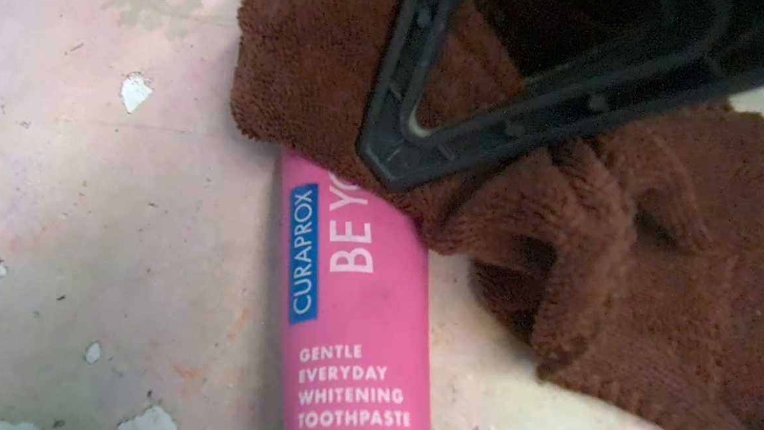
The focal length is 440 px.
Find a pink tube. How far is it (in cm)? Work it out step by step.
Location: (355, 277)
Opposite edges: (283, 390), (428, 389)
Span in pixels = √((428 − 283)² + (390 − 389)²) = 145 px
Real span ≈ 3.0 cm
Depth = focal length × real span / span in pixels = 440 × 3.0 / 145 = 9.1 cm
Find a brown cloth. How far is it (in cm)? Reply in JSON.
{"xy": [759, 319], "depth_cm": 10.8}
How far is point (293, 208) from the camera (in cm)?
9.8
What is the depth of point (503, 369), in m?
0.108
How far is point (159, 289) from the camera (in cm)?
11.6
